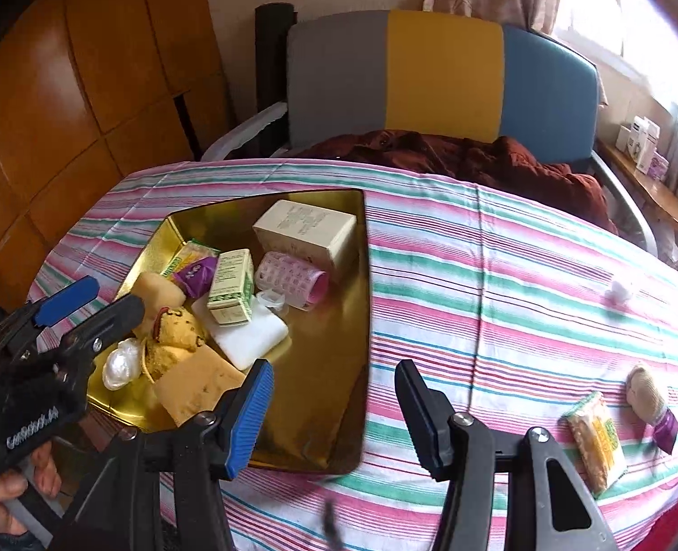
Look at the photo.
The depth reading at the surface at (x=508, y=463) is 5.8 cm.
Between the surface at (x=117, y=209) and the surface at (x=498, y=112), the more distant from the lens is the surface at (x=498, y=112).
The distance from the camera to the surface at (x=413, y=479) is 15.6 cm.
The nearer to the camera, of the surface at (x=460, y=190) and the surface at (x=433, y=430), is the surface at (x=433, y=430).
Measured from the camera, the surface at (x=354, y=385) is 21.1 cm away.
